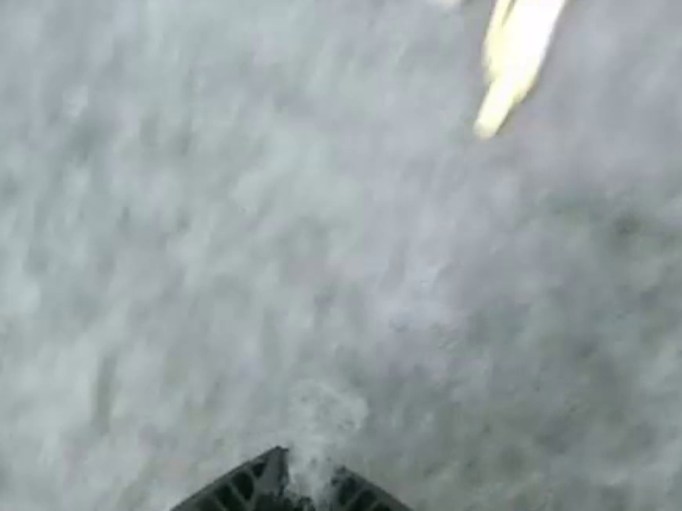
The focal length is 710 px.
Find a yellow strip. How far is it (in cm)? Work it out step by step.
Location: (518, 52)
Endpoints: (484, 42), (541, 64)
Span in the image = √((541 − 484)² + (64 − 42)²) = 61 px
Real span ≈ 1.4 cm
Distance from the camera = focal length × real span / span in the image = 710 × 1.4 / 61 = 16.3 cm
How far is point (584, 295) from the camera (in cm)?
15.4
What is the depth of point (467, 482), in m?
0.14
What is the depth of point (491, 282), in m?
0.15
